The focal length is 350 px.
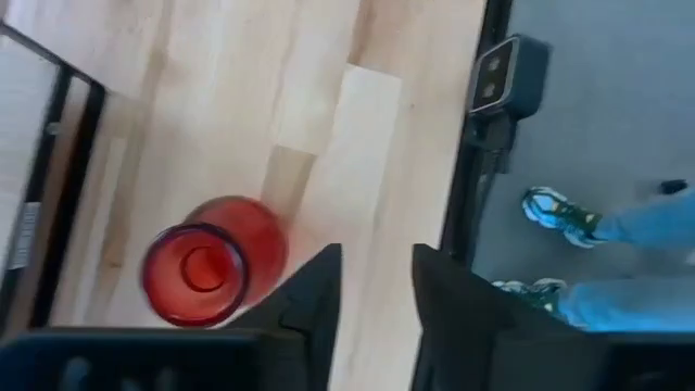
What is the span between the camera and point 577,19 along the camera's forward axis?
1248 millimetres

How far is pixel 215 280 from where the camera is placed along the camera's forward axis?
6.01 inches

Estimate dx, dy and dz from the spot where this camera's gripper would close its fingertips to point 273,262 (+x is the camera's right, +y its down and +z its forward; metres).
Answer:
(-0.053, 0.016, 0.087)

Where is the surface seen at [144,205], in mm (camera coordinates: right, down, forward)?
(-137, 5, 234)

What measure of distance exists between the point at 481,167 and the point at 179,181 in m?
0.21

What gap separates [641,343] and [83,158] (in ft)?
0.93

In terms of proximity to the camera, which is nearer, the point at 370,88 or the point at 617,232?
the point at 370,88

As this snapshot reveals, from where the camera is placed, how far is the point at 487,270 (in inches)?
46.93

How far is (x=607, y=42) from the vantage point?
4.137ft

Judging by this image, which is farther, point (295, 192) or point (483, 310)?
point (295, 192)

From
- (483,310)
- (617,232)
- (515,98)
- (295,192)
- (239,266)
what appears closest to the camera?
(483,310)

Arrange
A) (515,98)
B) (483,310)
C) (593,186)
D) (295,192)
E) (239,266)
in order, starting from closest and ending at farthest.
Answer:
(483,310) → (239,266) → (515,98) → (295,192) → (593,186)

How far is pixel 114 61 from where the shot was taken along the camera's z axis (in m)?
0.23

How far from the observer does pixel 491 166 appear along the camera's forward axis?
0.24m

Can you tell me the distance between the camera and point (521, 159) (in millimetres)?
1212

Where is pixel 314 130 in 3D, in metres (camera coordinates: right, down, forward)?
(-0.025, -0.048, 0.250)

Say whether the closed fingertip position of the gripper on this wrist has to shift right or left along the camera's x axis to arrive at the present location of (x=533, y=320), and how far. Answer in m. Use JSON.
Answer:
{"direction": "right", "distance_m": 0.022}

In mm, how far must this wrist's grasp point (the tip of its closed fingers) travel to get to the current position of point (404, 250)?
153

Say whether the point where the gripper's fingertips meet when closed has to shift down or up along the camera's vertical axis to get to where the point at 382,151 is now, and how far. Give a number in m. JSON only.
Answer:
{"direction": "up", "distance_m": 0.053}

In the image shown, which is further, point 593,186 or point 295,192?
point 593,186

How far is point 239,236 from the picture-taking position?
0.15 m

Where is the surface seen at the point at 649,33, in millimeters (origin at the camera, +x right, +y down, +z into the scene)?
(1106, -610, 1283)

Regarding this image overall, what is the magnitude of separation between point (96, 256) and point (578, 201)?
4.594 ft

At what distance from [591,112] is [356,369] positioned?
138.5 cm

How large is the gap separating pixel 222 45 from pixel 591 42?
4.808 feet

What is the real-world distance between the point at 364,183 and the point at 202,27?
155mm

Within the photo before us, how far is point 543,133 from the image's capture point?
1.22 metres
